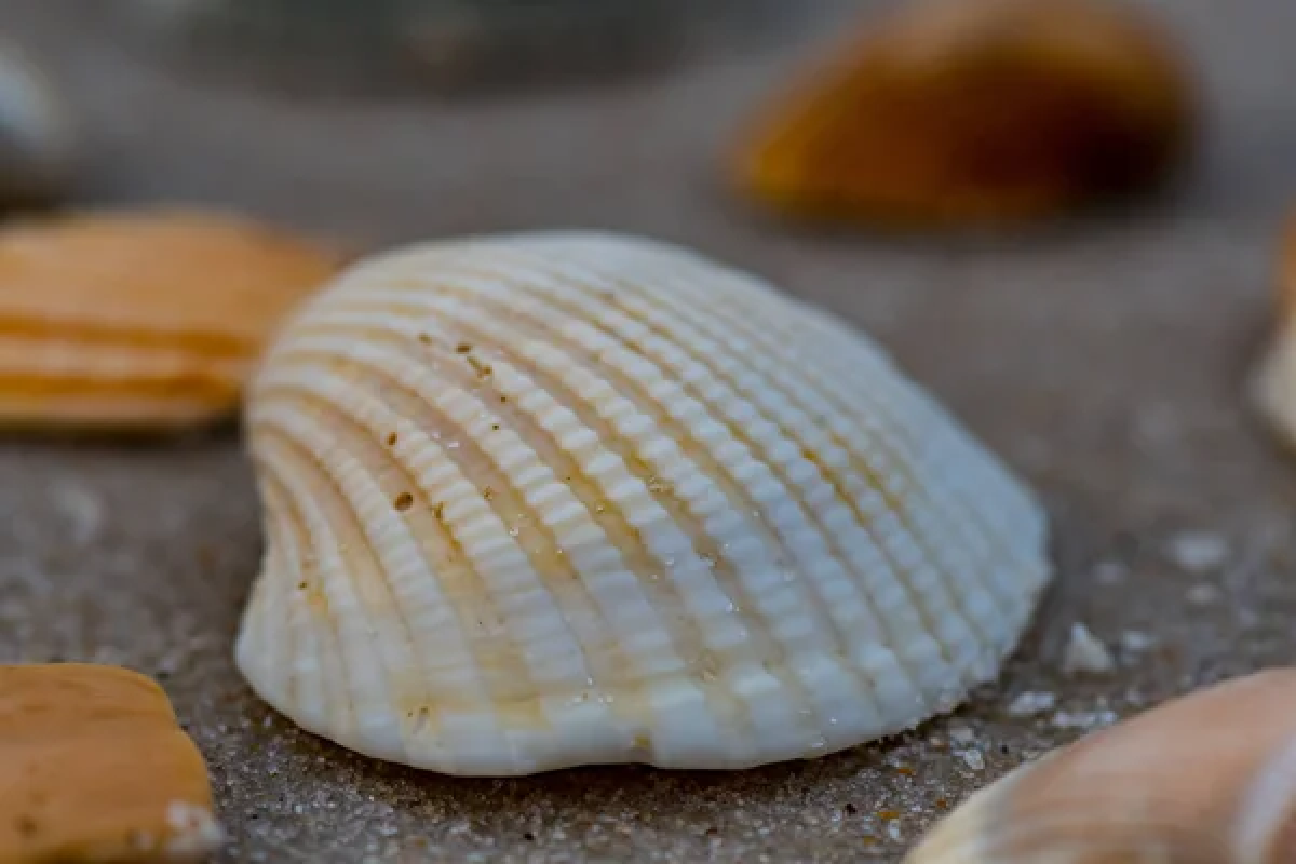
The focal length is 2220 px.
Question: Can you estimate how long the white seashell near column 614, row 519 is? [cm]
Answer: 3.7 cm

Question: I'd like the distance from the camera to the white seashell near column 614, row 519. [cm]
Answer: 10.0 cm

